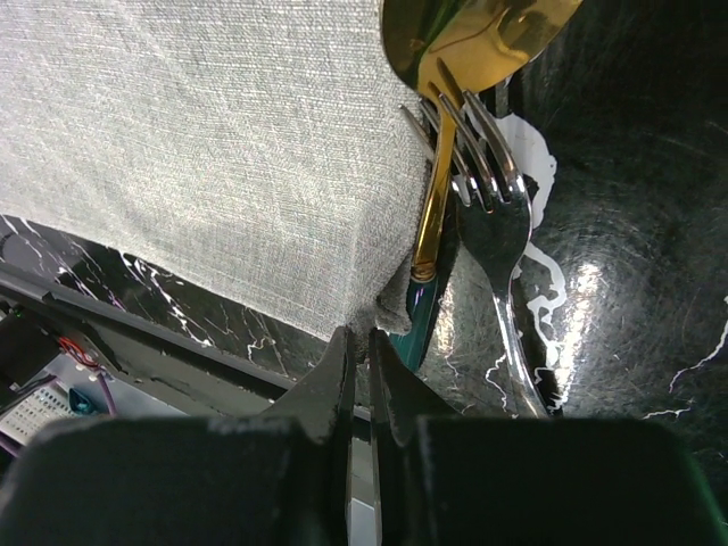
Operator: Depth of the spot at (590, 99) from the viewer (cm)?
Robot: 9.5
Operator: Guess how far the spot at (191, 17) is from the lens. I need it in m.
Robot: 0.127
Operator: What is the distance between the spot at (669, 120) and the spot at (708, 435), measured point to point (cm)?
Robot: 11.1
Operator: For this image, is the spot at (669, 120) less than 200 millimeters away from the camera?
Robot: Yes.
